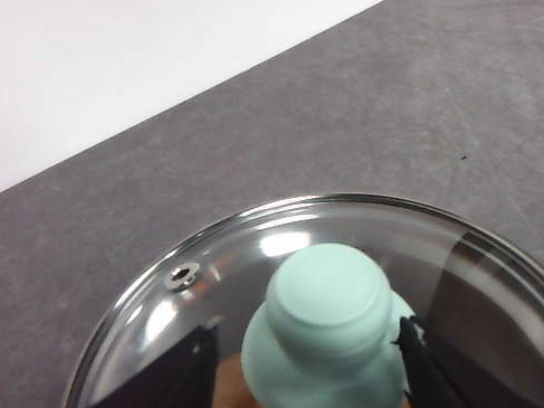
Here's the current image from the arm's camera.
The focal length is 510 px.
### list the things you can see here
a clear lid with a metal rim, a mint-green knob, a small metal vent, dark gripper fingers and a grey surface.

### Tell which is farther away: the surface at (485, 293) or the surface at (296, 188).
surface at (296, 188)

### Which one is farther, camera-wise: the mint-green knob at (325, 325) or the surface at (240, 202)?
surface at (240, 202)

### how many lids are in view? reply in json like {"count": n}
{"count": 1}

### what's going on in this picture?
a dark gripper is reaching around the mint-green knob of a shiny glass lid with a metal rim, which is on a grey surface.

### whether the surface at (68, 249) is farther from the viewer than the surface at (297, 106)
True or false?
False

